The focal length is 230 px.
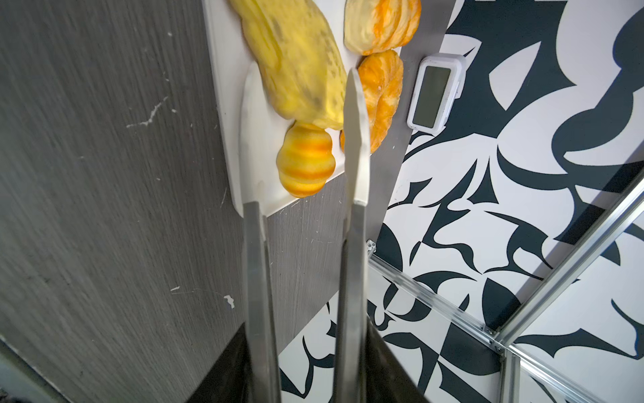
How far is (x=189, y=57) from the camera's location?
0.511 ft

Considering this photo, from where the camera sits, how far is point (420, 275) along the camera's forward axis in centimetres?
76.4

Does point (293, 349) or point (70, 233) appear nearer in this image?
point (70, 233)

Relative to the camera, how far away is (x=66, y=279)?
0.504 feet

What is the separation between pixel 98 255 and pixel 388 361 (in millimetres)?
200

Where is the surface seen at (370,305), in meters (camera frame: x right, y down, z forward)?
(0.204, 0.303, 0.721)

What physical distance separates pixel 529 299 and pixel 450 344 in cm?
22.8

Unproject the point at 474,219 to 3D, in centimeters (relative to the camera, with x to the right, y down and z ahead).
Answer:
(45.2, 4.0, 60.5)

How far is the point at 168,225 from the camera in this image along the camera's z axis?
0.633 ft

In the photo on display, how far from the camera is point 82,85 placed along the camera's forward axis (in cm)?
12.4

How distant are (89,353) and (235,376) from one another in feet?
0.70

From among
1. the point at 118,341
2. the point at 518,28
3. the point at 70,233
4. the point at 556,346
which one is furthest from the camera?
the point at 556,346

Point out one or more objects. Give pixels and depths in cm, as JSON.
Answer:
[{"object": "yellow croissant", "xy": [296, 63], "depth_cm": 17.1}]

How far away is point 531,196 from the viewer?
515 mm

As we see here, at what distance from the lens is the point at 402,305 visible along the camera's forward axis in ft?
2.40

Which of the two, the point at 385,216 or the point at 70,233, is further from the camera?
the point at 385,216

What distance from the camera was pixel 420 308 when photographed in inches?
28.79

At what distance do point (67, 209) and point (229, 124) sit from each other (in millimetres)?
120
